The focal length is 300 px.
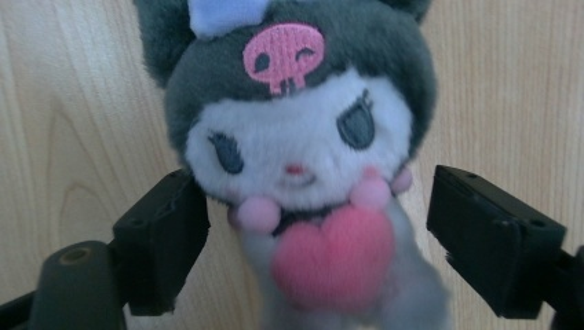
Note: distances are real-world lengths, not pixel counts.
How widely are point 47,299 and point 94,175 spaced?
0.236 ft

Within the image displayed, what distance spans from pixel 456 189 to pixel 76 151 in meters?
0.131

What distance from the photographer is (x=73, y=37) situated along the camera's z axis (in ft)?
0.356

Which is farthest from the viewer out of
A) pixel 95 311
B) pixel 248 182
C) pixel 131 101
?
pixel 131 101

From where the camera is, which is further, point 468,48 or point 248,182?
point 468,48

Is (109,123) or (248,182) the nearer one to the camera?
(248,182)

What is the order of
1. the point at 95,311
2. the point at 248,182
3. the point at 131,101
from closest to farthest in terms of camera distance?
the point at 95,311 < the point at 248,182 < the point at 131,101

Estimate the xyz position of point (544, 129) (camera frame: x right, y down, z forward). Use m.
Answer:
(0.103, -0.014, 0.121)

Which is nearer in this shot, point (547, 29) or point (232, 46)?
point (232, 46)

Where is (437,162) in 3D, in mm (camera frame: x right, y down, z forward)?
(59, -1, 120)

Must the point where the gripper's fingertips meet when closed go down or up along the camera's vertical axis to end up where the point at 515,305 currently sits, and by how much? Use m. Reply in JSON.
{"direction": "down", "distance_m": 0.025}

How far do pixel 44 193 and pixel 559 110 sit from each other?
20.7 centimetres

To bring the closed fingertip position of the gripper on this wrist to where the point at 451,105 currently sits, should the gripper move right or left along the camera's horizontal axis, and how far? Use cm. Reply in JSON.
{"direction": "right", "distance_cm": 5.4}

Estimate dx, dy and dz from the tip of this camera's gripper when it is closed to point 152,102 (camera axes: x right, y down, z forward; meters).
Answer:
(-0.061, -0.030, 0.000)

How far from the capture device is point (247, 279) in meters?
0.123

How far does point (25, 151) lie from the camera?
0.369 ft

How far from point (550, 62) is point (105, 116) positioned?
174 mm

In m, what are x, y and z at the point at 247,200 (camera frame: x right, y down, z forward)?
(-0.011, 0.009, 0.073)

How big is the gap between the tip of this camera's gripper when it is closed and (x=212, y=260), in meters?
0.053

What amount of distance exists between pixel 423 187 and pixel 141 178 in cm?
11.2

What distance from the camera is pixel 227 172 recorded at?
0.072 m

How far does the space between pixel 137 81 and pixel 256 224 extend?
0.078m

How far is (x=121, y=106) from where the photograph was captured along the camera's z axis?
112mm

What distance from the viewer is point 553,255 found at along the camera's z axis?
6.2 centimetres

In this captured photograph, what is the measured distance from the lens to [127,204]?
4.59 inches

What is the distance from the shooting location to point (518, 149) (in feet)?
0.398

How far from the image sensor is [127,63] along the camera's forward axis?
110mm
